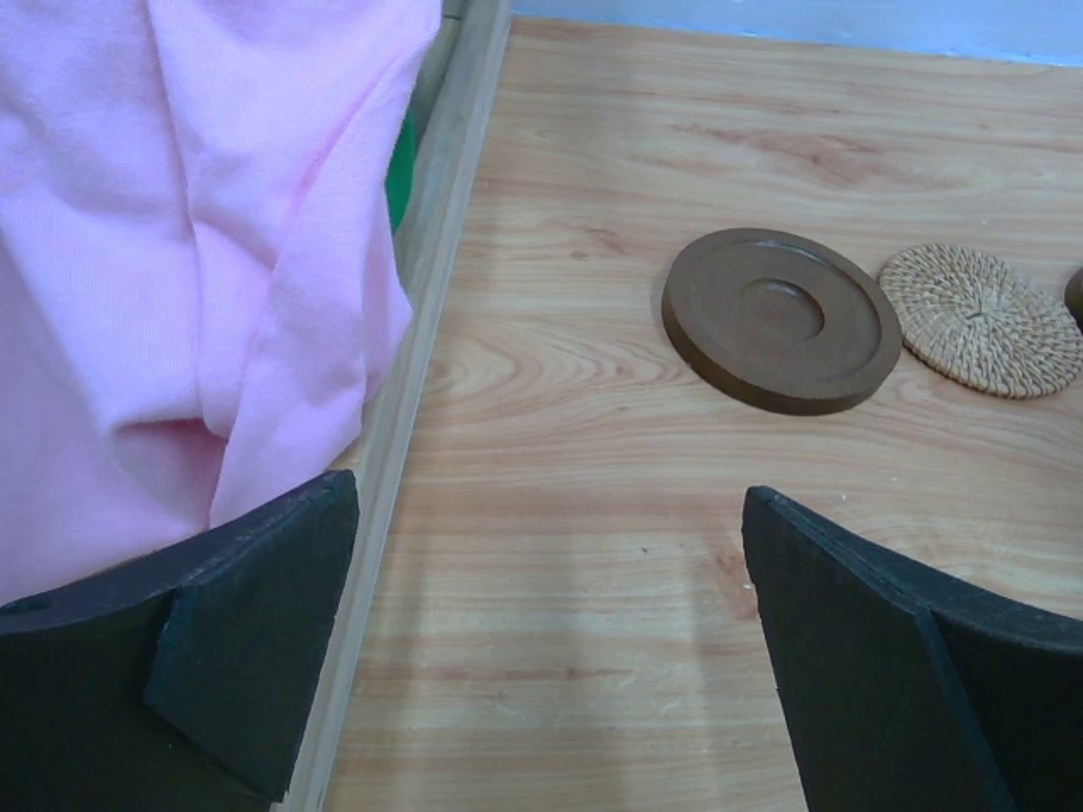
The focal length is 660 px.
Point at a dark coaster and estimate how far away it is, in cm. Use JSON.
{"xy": [775, 320], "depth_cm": 30.3}
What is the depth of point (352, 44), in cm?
17.2
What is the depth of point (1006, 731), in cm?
6.3
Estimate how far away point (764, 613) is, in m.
0.133
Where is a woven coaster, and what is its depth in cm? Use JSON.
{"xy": [984, 325], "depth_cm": 31.6}
